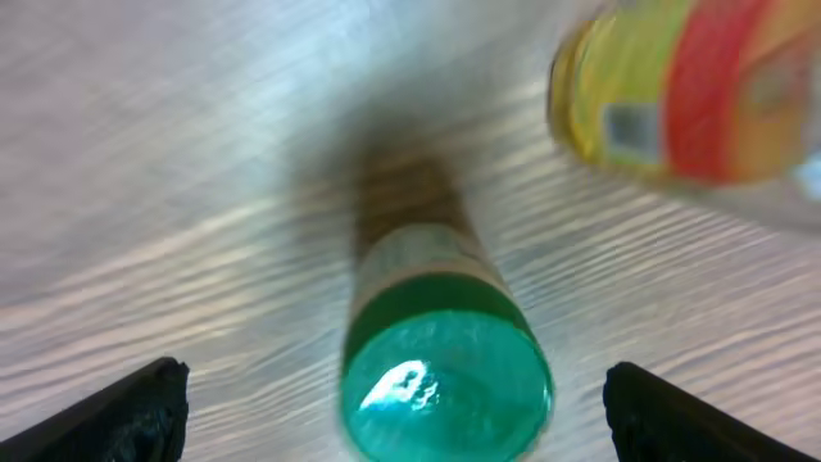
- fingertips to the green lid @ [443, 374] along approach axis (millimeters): 19
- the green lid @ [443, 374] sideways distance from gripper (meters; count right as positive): 0.01
